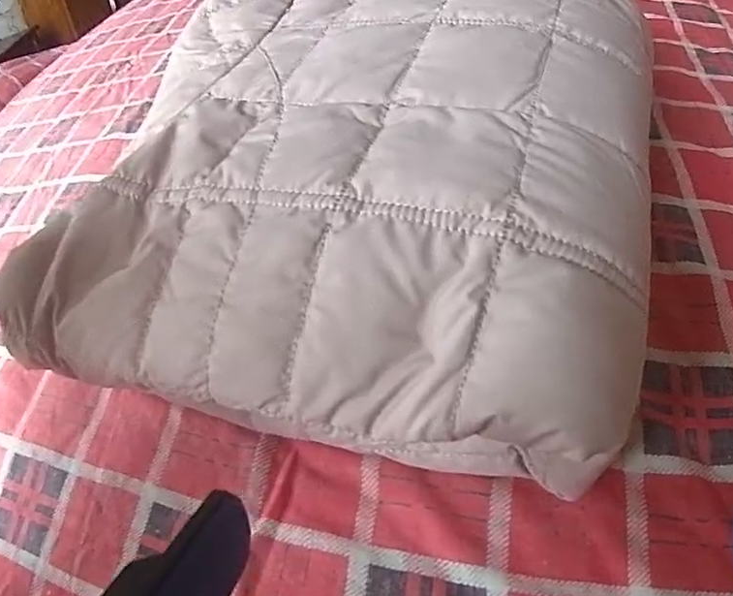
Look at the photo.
Prompt: Distance of the point at (478, 389) from camera < 200 mm? Return a boolean.
Response: true

Prompt: Range to the point at (553, 510)? No need to be exact.
Response: 177 mm

Prompt: How far is the point at (709, 482) from where the picture was taken? No need to be exact.
Response: 170 mm

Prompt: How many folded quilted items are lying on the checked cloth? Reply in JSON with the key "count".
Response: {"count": 1}

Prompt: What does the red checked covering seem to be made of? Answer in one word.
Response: Fabric

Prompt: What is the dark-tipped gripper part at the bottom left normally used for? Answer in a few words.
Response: Gripping and holding objects

Prompt: If I'm looking through this camera, how far away is the folded quilted jacket near (386, 219)? No need to be exact.
Response: 171 mm

